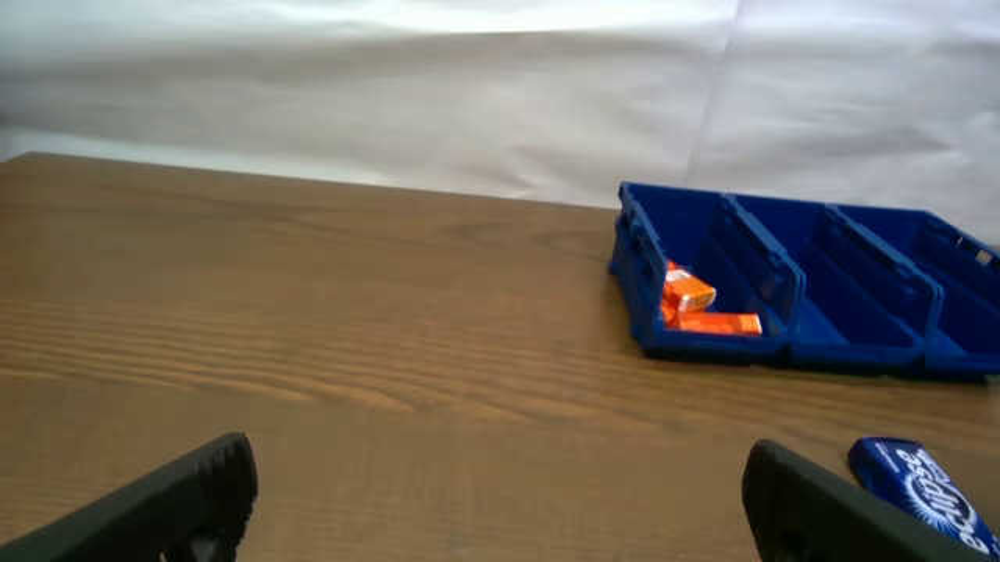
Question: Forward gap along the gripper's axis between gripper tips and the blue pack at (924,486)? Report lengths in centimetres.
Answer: 13.8

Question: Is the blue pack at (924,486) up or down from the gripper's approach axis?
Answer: down

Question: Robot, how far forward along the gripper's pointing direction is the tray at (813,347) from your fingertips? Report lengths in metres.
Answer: 0.244

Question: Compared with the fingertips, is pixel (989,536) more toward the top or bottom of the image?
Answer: Bottom.

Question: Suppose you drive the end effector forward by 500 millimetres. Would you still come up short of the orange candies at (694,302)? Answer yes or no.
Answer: No.

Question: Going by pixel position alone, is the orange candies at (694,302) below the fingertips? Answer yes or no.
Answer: No.

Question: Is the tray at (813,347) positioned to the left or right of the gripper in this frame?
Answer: right

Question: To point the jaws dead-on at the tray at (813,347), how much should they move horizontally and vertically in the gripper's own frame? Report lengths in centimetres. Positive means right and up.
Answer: (21.6, -12.8)

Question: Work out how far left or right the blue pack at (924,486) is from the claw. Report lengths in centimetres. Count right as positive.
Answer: 22.7

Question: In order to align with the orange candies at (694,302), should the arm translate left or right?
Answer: right

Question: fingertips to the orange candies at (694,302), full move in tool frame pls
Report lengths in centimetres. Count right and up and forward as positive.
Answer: (14.4, -11.9, 29.0)

